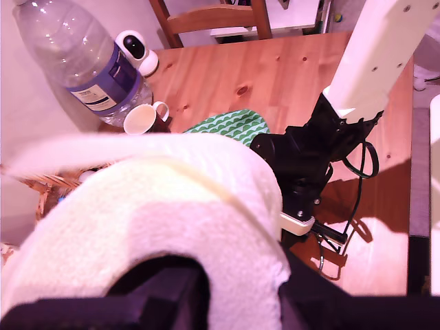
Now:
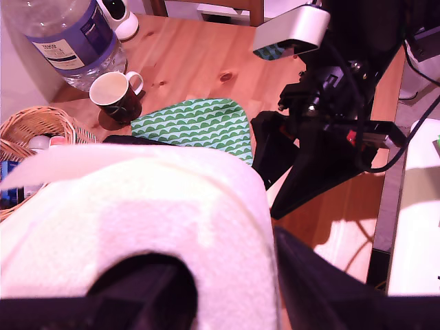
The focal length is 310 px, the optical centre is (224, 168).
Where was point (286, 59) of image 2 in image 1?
[296, 63]
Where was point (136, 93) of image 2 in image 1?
[164, 120]
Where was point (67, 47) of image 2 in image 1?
[100, 90]
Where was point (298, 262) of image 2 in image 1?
on the gripper
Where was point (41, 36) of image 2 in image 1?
[77, 85]
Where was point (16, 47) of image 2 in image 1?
[58, 98]
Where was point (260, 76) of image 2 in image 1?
[274, 83]
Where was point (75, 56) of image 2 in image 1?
[108, 97]
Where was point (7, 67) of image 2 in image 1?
[53, 116]
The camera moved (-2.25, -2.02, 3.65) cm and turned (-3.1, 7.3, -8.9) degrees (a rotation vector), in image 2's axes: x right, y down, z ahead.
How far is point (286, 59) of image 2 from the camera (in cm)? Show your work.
Same point in image 1: (296, 63)
Lens distortion: small
Corrected for the turn = (296, 63) rotated by (3.1, -7.3, 8.9) degrees = (273, 56)
Shift in x = 273 - 286 = -13 px
Pixels from centre = 273 - 224 = 49 px
Depth = (focal length * move right - pixels from centre * move ahead) / shift = (310 * (-2.25) - 49 * 3.65) / (-13) = (-697.5 - 178.85) / (-13) = -876.35 / (-13) = 67.4 cm
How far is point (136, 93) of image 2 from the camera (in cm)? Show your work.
Same point in image 1: (164, 120)
Lens distortion: small
Corrected for the turn = (164, 120) rotated by (3.1, -7.3, 8.9) degrees = (131, 89)
Shift in x = 131 - 136 = -5 px, too small to triangulate
Depth by eye: about 67.2 cm
